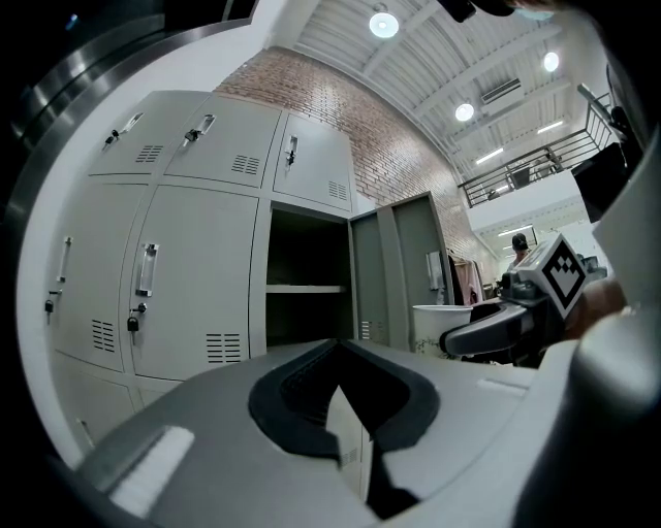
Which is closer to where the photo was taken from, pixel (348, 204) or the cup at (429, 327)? the cup at (429, 327)
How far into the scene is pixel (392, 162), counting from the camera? roughly 165.0 centimeters
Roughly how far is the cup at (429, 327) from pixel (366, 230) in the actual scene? roughly 34.5 centimeters
